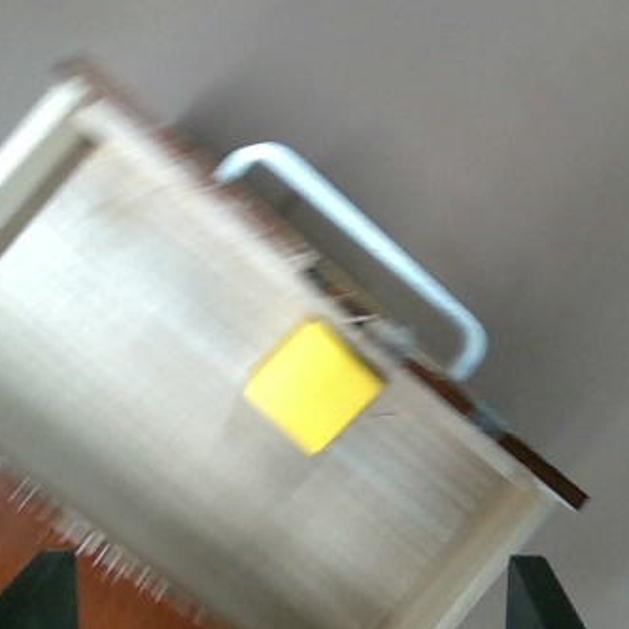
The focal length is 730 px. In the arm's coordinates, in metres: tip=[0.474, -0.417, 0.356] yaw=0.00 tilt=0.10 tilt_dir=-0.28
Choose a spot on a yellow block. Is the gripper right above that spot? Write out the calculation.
Yellow block: at (310, 386)
Spot straight below the gripper: (281, 373)
Gap right in the image ~ 0.014 m
Gap up in the image ~ -0.007 m
Image right, in the arm's axes = (cos(yaw), sin(yaw)) = (cos(0.00), sin(0.00)) = (1.000, 0.000)
Image up, in the arm's axes = (-sin(yaw), cos(yaw)) = (0.000, 1.000)
Move = gap right * image right + gap up * image up = 0.014 * (1.000, 0.000) + (-0.007) * (0.000, 1.000) = (0.014, -0.007) m
Goal = tip + move = (0.474, -0.417) + (0.014, -0.007) = (0.488, -0.424) m
Length of the move = sqrt(0.014**2 + (-0.007)**2) = 0.016 m
Lined up (within 0.02 m)? 0.016 < 0.02, so yes
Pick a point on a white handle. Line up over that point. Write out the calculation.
White handle: at (293, 174)
Spot straight below the gripper: (281, 373)
Gap right in the image ~ 0.010 m
Gap up in the image ~ 0.102 m
Image right, in the arm's axes = (cos(yaw), sin(yaw)) = (cos(0.00), sin(0.00)) = (1.000, 0.000)
Image up, in the arm's axes = (-sin(yaw), cos(yaw)) = (0.000, 1.000)
Move = gap right * image right + gap up * image up = 0.010 * (1.000, 0.000) + 0.102 * (0.000, 1.000) = (0.010, 0.102) m
Goal = tip + move = (0.474, -0.417) + (0.010, 0.102) = (0.484, -0.315) m
Length of the move = sqrt(0.010**2 + 0.102**2) = 0.102 m
Lined up already (within 0.02 m)? 0.102 >= 0.02, so no
